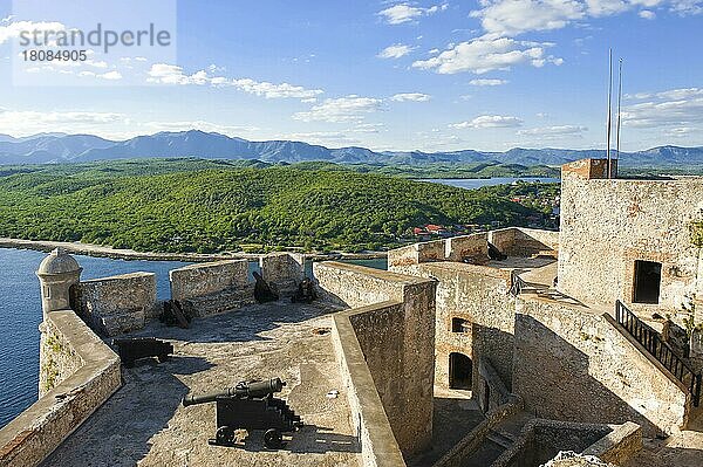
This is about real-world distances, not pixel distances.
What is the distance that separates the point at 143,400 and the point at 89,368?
2.81 ft

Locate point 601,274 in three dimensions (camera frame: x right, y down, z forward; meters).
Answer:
(5.64, 0.93, 12.50)

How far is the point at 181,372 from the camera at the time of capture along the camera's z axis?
8.48m

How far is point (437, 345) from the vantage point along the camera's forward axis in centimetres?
1623

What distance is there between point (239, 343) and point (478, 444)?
5.57m

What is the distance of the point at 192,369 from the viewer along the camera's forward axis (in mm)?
8586

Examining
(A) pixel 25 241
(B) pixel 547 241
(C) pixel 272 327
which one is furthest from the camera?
(A) pixel 25 241

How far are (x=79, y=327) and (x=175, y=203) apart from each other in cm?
6751

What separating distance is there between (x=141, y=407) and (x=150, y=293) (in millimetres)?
3848

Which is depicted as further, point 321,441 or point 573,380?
point 573,380

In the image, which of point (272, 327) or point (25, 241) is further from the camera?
point (25, 241)

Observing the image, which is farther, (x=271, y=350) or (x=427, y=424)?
(x=427, y=424)

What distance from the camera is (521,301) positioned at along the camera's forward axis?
40.1ft

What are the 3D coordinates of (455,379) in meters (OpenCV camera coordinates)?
(3.11, 4.39, 16.61)

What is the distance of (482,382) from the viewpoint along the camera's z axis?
583 inches

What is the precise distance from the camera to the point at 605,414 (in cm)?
1109

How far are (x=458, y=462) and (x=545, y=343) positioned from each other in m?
3.11

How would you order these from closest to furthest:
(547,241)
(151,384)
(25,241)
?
(151,384)
(547,241)
(25,241)

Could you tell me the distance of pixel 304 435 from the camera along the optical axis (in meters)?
6.53

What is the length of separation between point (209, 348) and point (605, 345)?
754 cm

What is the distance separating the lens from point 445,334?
52.0 ft

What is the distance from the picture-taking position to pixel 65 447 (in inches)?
250

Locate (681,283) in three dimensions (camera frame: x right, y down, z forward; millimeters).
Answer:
(6680, 1020, 11219)
